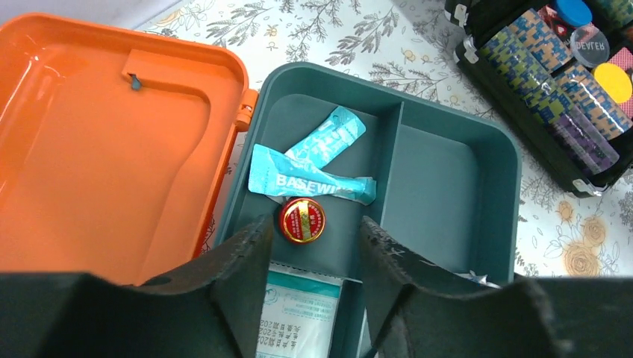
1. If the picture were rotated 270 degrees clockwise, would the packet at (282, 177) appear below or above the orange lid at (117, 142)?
above
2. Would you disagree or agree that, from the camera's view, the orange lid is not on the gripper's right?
agree
